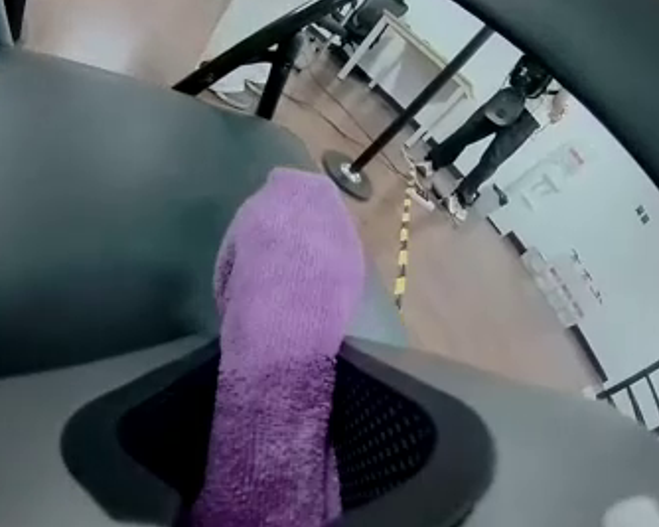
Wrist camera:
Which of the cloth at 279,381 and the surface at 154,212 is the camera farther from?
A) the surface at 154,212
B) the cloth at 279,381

A

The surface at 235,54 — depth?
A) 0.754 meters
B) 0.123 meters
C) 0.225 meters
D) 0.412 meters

C

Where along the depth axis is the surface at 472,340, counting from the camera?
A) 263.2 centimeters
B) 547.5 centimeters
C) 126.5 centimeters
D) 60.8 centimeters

C

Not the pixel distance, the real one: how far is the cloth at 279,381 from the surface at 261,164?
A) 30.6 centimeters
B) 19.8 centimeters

B

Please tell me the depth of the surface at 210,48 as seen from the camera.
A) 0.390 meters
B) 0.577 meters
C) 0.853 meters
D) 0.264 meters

C

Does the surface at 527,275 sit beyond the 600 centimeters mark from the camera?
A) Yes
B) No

B

